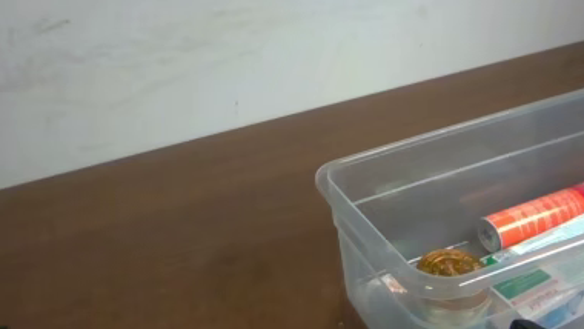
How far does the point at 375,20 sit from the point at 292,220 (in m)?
0.331

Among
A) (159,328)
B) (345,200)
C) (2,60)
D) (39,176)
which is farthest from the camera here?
(39,176)

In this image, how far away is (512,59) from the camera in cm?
74.2

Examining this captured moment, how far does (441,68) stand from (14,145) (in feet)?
1.861

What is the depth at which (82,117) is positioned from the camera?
1.908 feet

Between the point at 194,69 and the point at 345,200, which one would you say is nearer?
the point at 345,200

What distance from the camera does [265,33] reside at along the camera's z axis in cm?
61.3

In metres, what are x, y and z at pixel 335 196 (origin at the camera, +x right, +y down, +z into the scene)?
(0.025, 0.019, 0.295)

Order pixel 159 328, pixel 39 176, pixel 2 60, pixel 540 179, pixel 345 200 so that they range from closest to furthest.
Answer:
pixel 345 200, pixel 159 328, pixel 540 179, pixel 2 60, pixel 39 176

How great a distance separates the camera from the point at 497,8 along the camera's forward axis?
27.75 inches

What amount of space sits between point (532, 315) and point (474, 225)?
137mm

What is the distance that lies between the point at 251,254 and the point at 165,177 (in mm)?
187

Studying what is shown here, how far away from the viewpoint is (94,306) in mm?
375

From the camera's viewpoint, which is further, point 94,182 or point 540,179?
point 94,182

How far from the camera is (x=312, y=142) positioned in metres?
0.582

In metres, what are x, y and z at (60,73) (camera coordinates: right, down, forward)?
(-0.264, -0.104, 0.554)

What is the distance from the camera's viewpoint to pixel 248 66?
62.3 cm

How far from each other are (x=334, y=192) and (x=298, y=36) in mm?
376

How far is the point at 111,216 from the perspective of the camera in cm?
49.3

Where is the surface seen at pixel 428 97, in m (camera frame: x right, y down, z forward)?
(0.174, -0.086, 0.654)

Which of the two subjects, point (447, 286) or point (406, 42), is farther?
point (406, 42)

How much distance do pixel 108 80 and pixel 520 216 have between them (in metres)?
0.453

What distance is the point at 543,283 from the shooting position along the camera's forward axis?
26.0cm
